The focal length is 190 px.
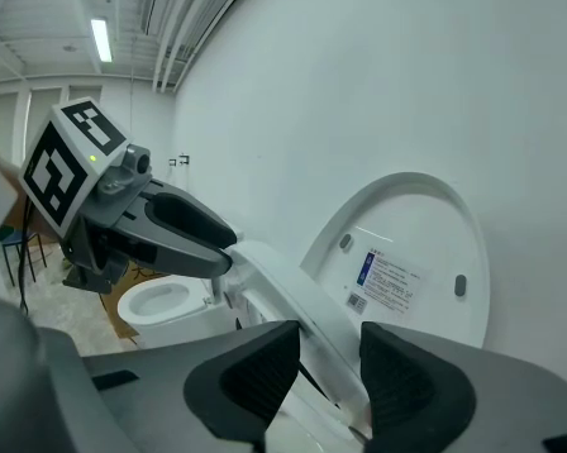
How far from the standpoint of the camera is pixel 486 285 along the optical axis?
18.3 centimetres

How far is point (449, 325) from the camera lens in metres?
0.24

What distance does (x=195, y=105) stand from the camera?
194.9 cm

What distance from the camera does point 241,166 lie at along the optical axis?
3.393 feet

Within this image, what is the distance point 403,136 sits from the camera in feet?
1.24

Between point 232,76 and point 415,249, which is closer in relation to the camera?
point 415,249

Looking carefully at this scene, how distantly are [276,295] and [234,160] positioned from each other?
3.637 feet

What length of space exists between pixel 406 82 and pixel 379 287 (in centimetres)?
51.7

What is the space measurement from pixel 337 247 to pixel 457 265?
279 millimetres

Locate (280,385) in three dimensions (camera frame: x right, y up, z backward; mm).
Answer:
(-5, -79, -80)

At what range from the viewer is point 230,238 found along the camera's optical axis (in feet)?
0.72

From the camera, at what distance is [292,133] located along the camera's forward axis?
694 mm

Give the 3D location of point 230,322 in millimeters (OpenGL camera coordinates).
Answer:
(-282, -478, -926)

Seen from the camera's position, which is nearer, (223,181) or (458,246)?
(458,246)

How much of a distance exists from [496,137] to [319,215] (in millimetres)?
516

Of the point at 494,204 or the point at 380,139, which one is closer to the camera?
the point at 494,204

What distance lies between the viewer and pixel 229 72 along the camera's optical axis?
48.26 inches
